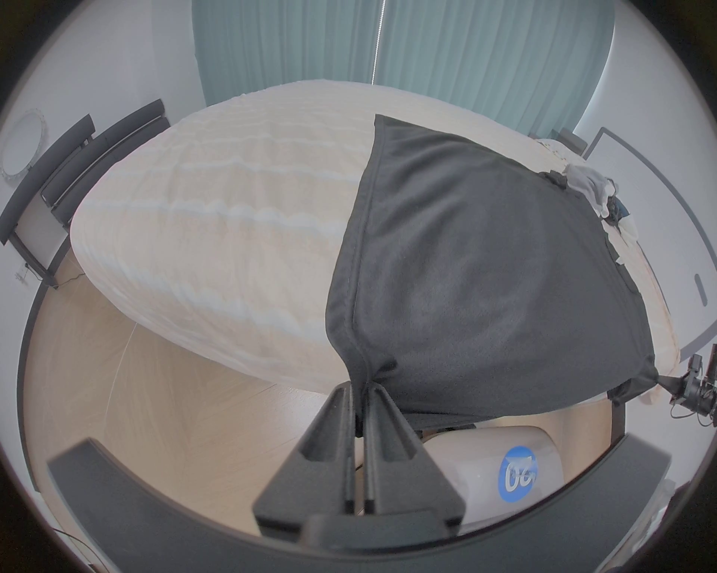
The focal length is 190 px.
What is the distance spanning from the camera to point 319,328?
0.116m

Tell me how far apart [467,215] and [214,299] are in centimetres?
21.6

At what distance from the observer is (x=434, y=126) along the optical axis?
0.347 meters

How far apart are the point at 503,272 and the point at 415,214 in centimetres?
8.5

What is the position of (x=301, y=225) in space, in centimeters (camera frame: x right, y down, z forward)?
(-4.1, -4.5, 13.8)

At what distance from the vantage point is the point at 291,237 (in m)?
0.131

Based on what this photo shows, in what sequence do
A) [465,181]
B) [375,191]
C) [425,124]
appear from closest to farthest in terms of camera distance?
[375,191]
[465,181]
[425,124]

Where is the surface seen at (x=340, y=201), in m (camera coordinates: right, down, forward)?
(-0.014, -0.073, 0.157)

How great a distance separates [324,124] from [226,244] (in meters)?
0.277

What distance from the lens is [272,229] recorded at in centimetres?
13.3

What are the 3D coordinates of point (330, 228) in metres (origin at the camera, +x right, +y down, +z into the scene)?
(-0.019, -0.043, 0.139)

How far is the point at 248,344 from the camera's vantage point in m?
0.144

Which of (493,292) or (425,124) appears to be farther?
(425,124)

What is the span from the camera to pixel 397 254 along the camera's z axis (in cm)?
13.0

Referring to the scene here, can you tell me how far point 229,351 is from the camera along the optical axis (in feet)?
0.573

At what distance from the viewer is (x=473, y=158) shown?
0.214 m

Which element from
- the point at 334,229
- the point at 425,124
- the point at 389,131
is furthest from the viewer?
the point at 425,124

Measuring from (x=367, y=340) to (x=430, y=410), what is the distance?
70mm

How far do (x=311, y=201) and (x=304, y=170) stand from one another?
2.20 inches

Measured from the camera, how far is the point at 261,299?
11.6 centimetres

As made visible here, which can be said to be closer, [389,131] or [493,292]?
[493,292]

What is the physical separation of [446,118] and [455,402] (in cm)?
71.0

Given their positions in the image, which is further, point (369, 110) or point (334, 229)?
point (369, 110)
